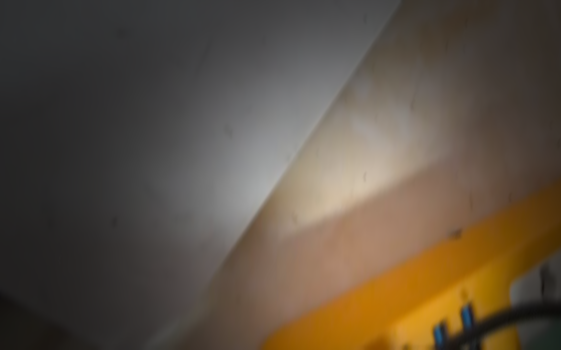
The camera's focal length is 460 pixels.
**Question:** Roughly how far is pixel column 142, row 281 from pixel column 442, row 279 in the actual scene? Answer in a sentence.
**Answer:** The real-world distance between pixel column 142, row 281 and pixel column 442, row 279 is approximately 7.0 cm.

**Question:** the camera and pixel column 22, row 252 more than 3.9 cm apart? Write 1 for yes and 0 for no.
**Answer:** 1

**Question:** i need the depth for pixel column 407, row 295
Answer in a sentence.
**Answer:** From the lens, pixel column 407, row 295 is about 11.6 cm away.

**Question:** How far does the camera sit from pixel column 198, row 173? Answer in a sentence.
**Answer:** The depth of pixel column 198, row 173 is 10.3 cm.

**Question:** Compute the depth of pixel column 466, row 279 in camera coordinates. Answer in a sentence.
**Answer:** Relative to the camera, pixel column 466, row 279 sits at a depth of 11.3 cm.

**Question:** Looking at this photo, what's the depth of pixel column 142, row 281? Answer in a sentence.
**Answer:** The camera sees pixel column 142, row 281 at a depth of 10.0 cm.

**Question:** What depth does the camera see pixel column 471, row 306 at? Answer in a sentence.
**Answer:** The camera is separated from pixel column 471, row 306 by 11.3 cm.

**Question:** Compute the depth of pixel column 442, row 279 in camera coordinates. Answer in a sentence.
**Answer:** Pixel column 442, row 279 has a depth from the camera of 11.7 cm.

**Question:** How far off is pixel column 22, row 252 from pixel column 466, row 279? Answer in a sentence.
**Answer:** The vector from pixel column 466, row 279 to pixel column 22, row 252 has a length of 9.3 cm.

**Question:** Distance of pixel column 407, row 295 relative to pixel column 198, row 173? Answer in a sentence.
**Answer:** The distance of pixel column 198, row 173 from pixel column 407, row 295 is about 5.8 cm.

